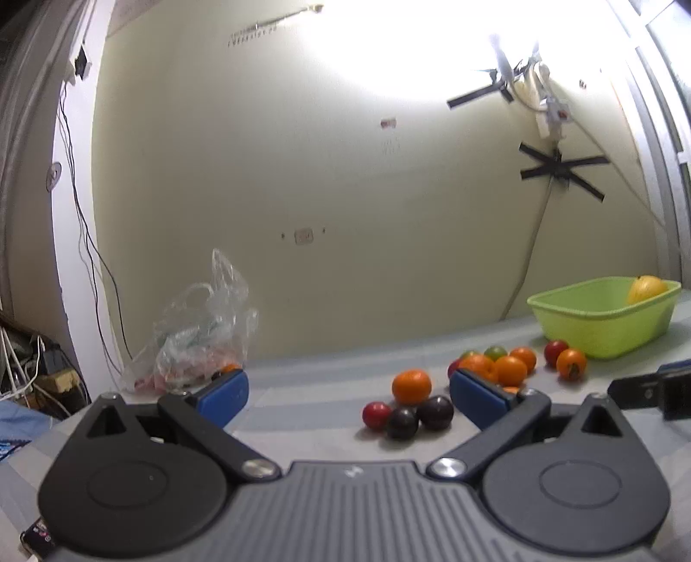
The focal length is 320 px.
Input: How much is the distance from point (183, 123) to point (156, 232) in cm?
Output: 25.9 cm
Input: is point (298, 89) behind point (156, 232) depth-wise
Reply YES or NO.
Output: NO
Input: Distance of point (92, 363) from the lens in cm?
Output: 58.9 cm
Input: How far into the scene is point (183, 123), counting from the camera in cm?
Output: 58.0 cm
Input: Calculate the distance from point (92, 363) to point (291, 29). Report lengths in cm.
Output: 91.4 cm
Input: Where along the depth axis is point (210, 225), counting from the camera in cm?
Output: 60.4 cm
